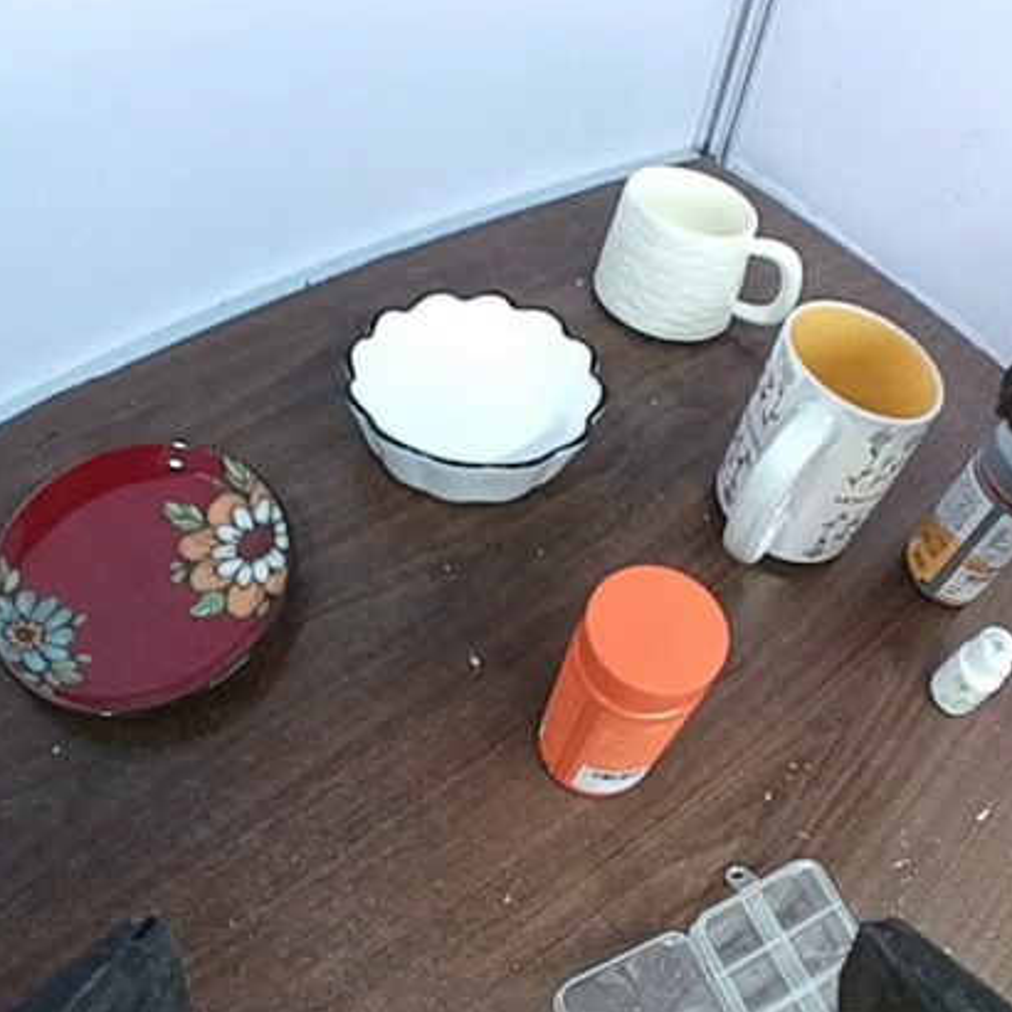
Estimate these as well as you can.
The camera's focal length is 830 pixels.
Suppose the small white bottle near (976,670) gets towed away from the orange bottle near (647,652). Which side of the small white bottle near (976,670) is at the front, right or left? right
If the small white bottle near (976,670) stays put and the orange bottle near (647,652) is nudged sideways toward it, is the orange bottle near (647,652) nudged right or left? right
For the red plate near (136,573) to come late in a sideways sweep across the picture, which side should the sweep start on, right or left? right
